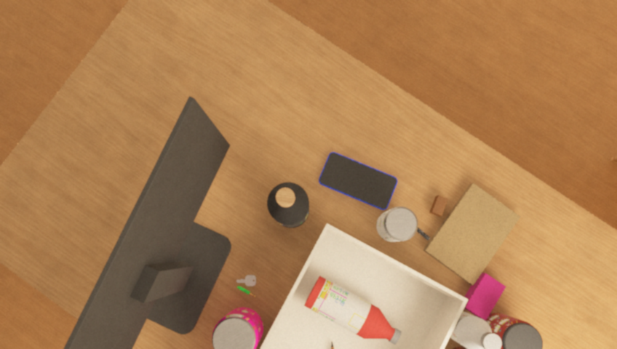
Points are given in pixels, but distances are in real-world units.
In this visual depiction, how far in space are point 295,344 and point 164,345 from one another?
269 millimetres

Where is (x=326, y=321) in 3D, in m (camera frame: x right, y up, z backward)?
(0.037, -0.306, -1.130)

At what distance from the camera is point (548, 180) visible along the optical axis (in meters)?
1.784

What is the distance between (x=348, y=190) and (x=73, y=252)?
597 mm

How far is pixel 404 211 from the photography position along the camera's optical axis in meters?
1.041

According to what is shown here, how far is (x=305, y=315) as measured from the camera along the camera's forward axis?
3.712 feet

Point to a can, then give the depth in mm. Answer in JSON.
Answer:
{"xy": [397, 224], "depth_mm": 1038}

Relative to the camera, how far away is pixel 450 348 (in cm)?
112.5

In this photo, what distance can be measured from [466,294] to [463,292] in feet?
0.036

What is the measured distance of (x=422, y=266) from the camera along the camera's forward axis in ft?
3.765

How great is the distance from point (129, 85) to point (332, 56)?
1.486ft

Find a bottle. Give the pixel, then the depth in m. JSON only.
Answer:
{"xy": [474, 333], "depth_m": 0.955}

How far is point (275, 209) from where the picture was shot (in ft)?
3.107

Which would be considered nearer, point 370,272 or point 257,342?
point 257,342

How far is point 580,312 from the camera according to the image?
3.723 feet

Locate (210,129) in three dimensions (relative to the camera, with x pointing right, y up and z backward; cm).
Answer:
(-16.2, 7.4, -90.4)

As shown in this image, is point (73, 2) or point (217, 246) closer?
point (217, 246)

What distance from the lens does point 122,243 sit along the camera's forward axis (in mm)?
729

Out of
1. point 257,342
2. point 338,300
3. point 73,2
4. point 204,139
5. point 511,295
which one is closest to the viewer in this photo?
point 204,139
